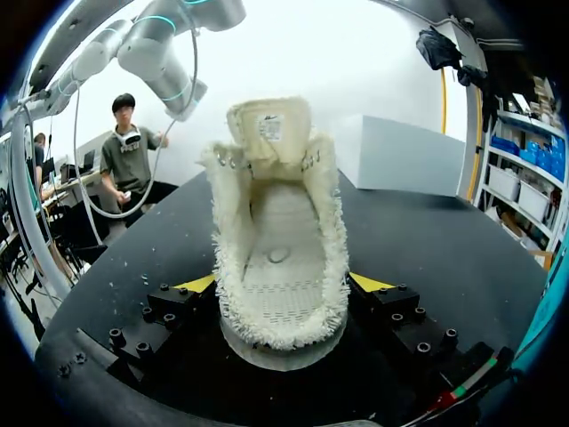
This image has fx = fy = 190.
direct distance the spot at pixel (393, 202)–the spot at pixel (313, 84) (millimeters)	1419
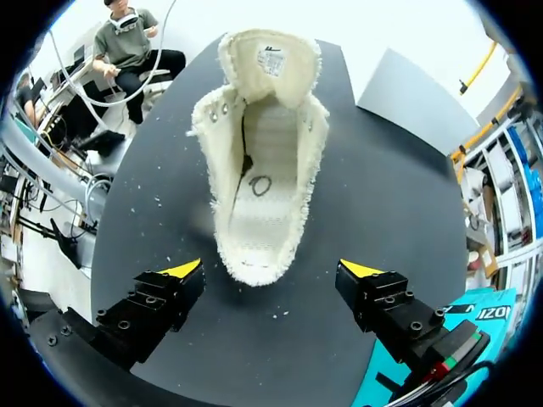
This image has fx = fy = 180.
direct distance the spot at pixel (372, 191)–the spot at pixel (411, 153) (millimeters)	153
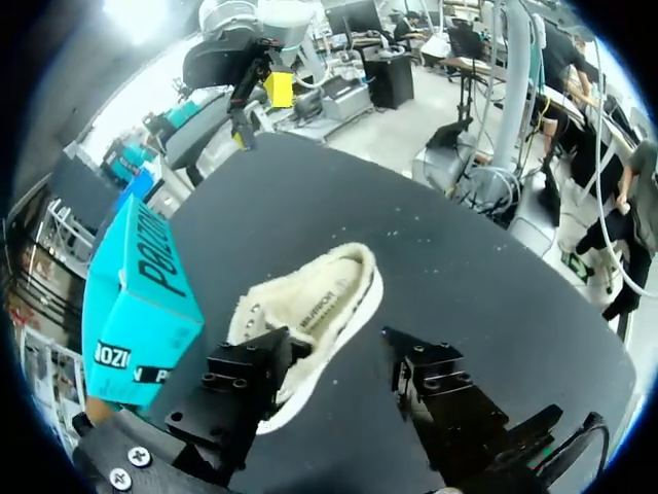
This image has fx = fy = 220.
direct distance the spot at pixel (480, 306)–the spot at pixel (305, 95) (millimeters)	2363
